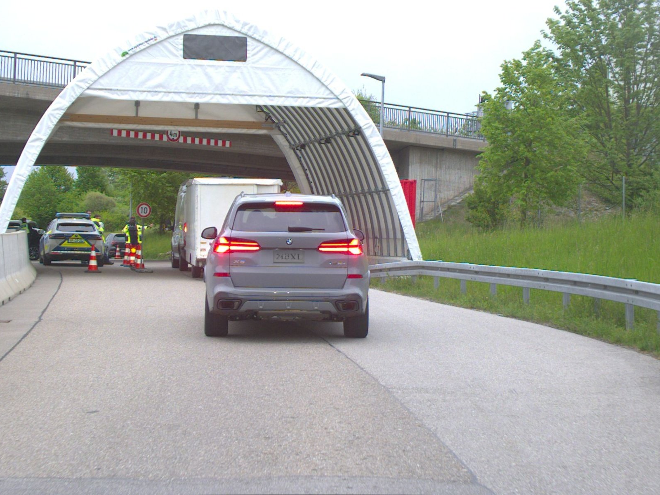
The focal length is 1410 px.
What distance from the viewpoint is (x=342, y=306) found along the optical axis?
1596 cm

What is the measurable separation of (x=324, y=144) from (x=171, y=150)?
2222 cm

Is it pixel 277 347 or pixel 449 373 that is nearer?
pixel 449 373

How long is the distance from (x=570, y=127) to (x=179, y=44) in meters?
15.8

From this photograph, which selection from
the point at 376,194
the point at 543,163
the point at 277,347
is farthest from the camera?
the point at 543,163

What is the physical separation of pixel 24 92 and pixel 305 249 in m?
37.6

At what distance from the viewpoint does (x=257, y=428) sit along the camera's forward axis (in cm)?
1008

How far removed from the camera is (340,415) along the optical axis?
10771 millimetres

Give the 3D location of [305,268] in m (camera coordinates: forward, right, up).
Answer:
(15.95, -0.28, -0.23)

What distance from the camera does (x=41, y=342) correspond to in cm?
1647

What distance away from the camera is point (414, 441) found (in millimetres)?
9674

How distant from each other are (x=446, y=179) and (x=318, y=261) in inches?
2010

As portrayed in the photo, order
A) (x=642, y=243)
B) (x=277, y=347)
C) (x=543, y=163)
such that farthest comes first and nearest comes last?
(x=543, y=163), (x=642, y=243), (x=277, y=347)

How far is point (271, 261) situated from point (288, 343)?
1249 millimetres

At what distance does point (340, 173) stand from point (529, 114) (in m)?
6.98

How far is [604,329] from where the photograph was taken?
18.2 meters

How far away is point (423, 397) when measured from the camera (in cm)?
1195

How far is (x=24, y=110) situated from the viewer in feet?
176

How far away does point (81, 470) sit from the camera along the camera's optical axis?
8.44 m

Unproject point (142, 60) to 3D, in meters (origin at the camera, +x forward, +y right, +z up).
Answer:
(34.75, -4.63, 4.58)

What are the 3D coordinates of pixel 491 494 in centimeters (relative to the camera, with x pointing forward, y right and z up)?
(809, 92, -140)

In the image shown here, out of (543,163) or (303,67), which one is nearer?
(303,67)

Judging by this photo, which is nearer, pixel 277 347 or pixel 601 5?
pixel 277 347
